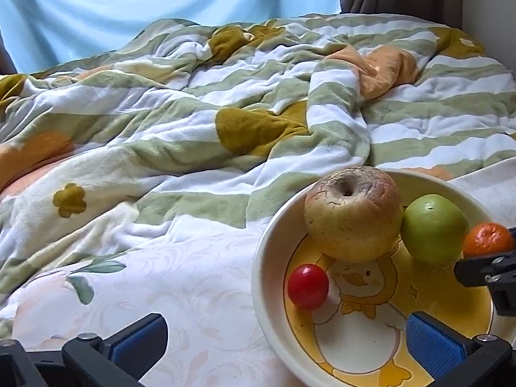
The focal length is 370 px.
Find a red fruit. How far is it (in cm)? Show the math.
Position in the image: (306, 287)
Edge pixels: (307, 264), (307, 309)
Apparent size = 309 - 264 = 45 px
Physical size ≈ 3.1 cm
Depth = focal length · physical size / apparent size = 370 · 3.1 / 45 = 25.5 cm
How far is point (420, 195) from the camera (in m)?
0.291
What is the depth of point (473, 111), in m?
0.687
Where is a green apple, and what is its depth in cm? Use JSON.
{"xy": [434, 228], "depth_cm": 24.1}
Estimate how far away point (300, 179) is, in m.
0.504
